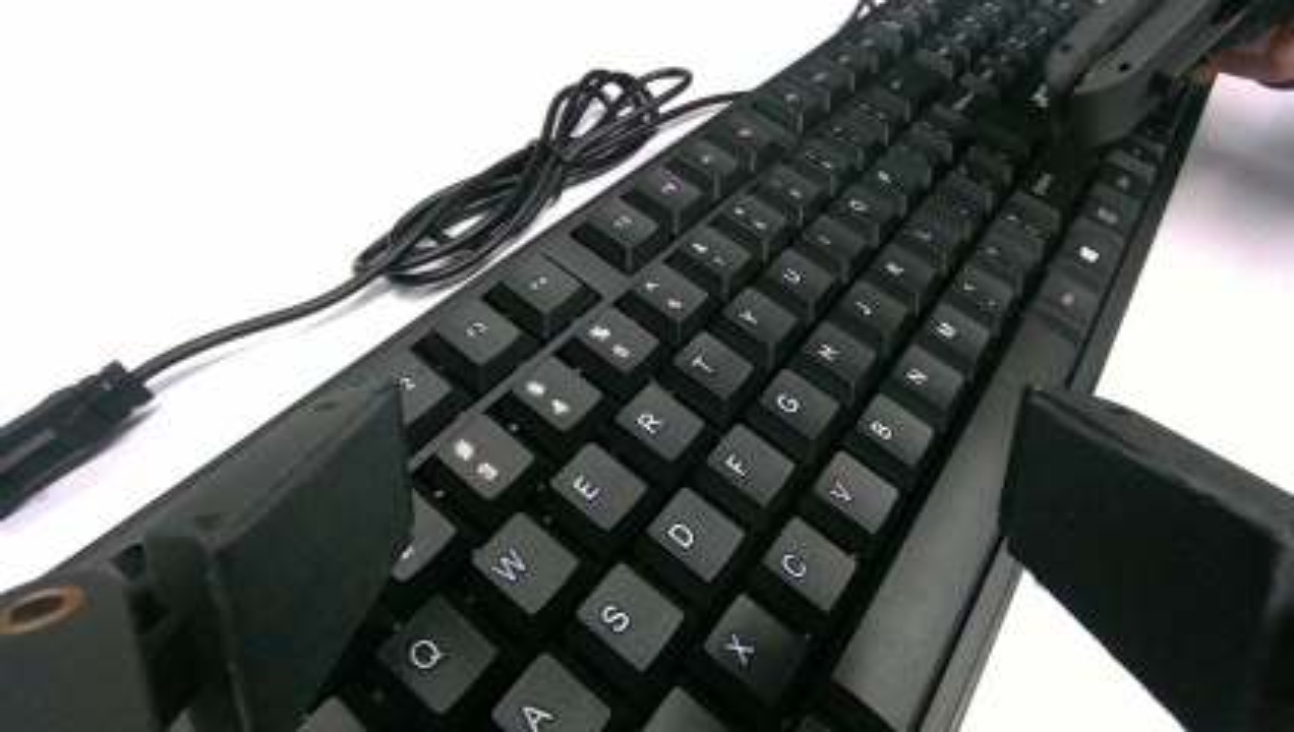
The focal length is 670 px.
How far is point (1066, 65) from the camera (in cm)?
17.8
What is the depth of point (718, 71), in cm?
25.5
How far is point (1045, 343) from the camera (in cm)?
16.5
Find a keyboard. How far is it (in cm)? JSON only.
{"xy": [712, 388], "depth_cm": 13.9}
